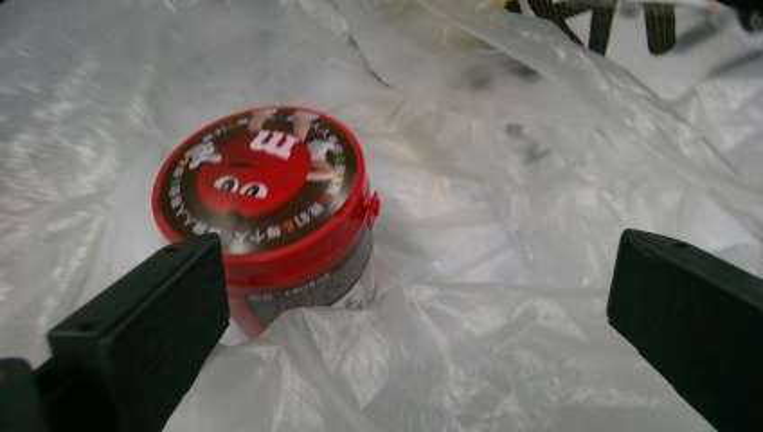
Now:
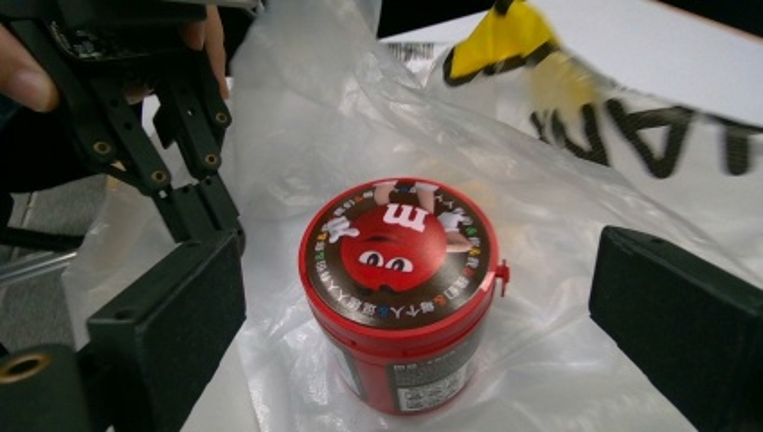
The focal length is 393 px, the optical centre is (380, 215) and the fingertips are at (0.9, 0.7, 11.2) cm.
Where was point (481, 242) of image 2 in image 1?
[347, 170]
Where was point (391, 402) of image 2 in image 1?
[266, 335]
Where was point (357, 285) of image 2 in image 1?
[206, 209]
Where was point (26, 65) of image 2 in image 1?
out of view
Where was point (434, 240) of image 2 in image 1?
[297, 167]
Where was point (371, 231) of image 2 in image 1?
[234, 157]
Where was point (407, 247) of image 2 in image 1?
[267, 173]
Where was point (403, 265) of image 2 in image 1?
[257, 190]
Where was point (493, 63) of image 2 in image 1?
out of view
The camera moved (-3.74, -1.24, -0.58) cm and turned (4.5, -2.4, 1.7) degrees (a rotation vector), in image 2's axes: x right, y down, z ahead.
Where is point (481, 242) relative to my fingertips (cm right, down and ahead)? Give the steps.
Same point in image 1: (347, 170)
Lens distortion: small
With the camera's turn undone = (347, 170) rotated by (-4.5, 2.4, -1.7) degrees = (363, 202)
Shift in x = 363 - 481 = -118 px
Pixels from centre = 363 - 380 = -17 px
Depth = (focal length * move right - pixels from centre * move ahead) / shift = (393 * (-3.74) - (-17) * (-0.58)) / (-118) = (-1469.82 - 9.86) / (-118) = -1479.68 / (-118) = 12.5 cm
Right of the camera = (x - centre x) * depth / focal length = (481 - 380) * 12.5 / 393 = 3.2 cm
Down from the camera = (y - centre y) * depth / focal length = (242 - 215) * 12.5 / 393 = 0.9 cm
Offset = (right, down, depth) - fingertips = (3.2, 0.9, 12.5) - (0.9, 0.7, 11.2) = (2.3, 0.2, 1.3) cm
Between the fingers? maybe
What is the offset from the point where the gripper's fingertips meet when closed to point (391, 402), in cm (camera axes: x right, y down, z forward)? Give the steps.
Same point in image 1: (266, 335)
Lens distortion: small
With the camera's turn undone = (266, 335) rotated by (-4.5, 2.4, -1.7) degrees = (285, 371)
Shift in x = 285 - 391 = -106 px
Pixels from centre = 285 - 380 = -95 px
Depth = (focal length * move right - pixels from centre * move ahead) / shift = (393 * (-3.74) - (-95) * (-0.58)) / (-106) = (-1469.82 - 55.1) / (-106) = -1524.92 / (-106) = 14.4 cm
Right of the camera = (x - centre x) * depth / focal length = (391 - 380) * 14.4 / 393 = 0.4 cm
Down from the camera = (y - centre y) * depth / focal length = (402 - 215) * 14.4 / 393 = 6.9 cm
Offset = (right, down, depth) - fingertips = (0.4, 6.9, 14.4) - (0.9, 0.7, 11.2) = (-0.5, 6.2, 3.2) cm
Between the fingers? no
